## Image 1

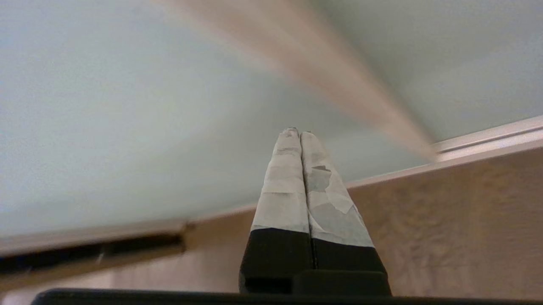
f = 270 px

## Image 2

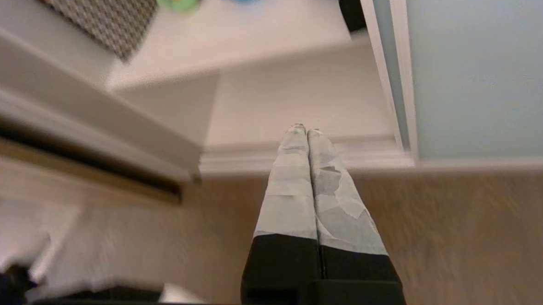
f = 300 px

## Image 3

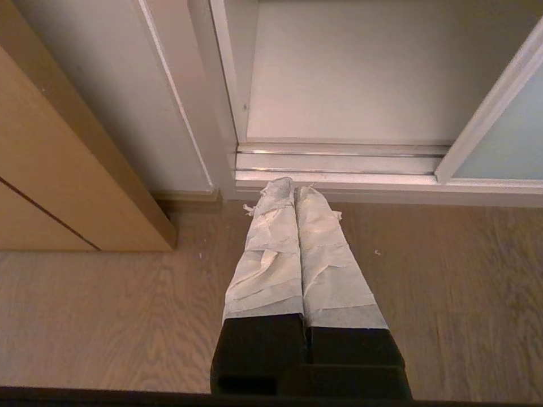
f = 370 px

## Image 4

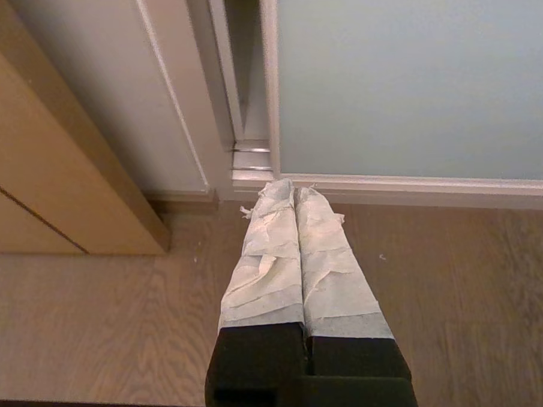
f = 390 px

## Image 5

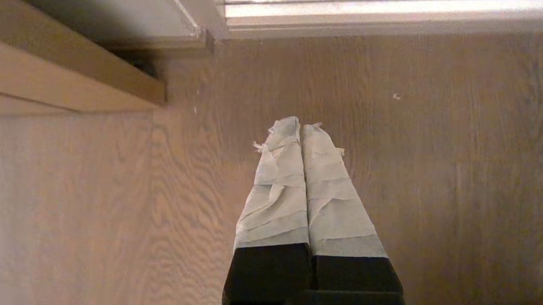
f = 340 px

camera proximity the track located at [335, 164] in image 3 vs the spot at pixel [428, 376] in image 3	the spot at pixel [428, 376] in image 3
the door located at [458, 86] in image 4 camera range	522 mm
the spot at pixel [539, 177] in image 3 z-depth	723 mm
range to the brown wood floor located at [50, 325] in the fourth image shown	702 mm
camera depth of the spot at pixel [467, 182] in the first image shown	645 mm
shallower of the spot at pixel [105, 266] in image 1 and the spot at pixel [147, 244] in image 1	the spot at pixel [105, 266] in image 1
